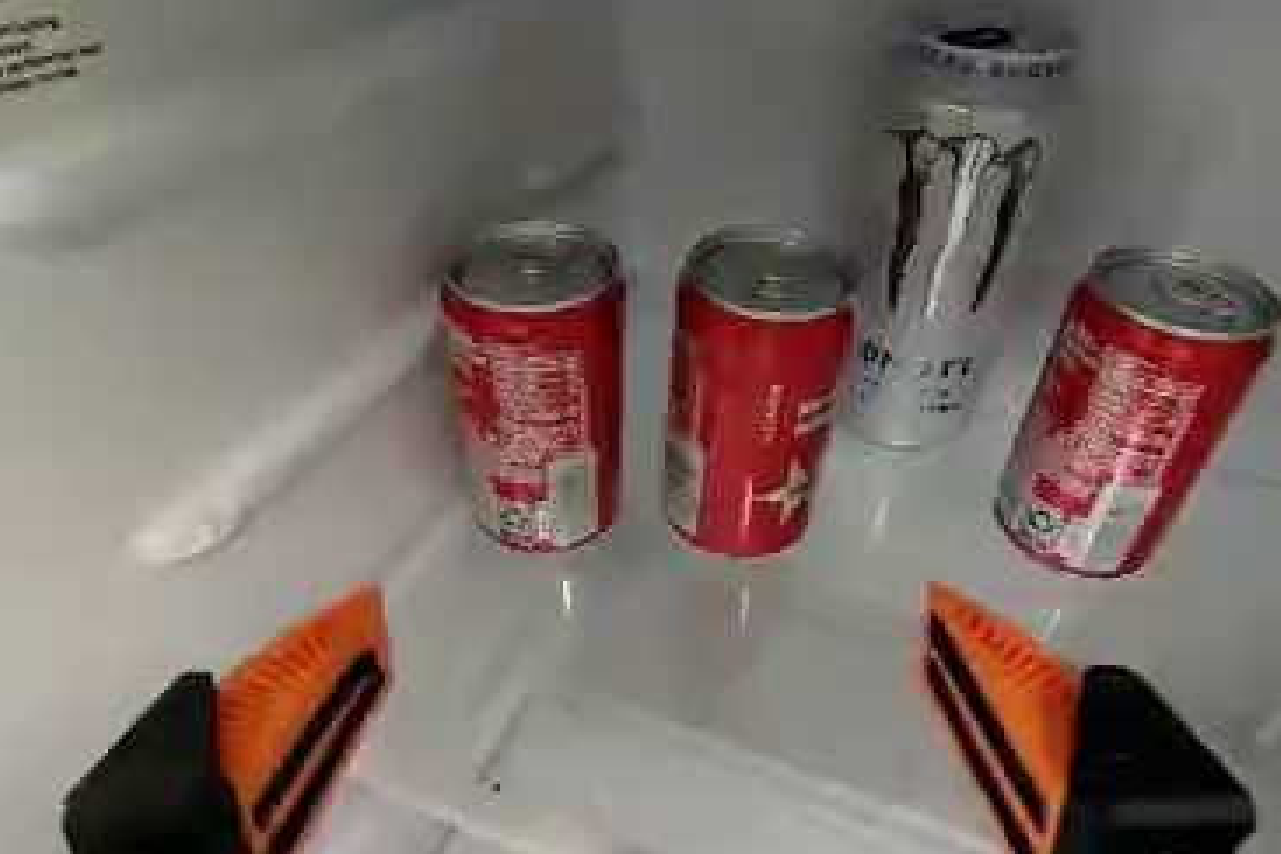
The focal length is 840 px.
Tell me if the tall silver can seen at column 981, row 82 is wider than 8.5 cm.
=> No.
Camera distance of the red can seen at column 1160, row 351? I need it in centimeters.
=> 24.2 cm.
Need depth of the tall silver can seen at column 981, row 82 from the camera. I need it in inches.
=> 10.3 in.
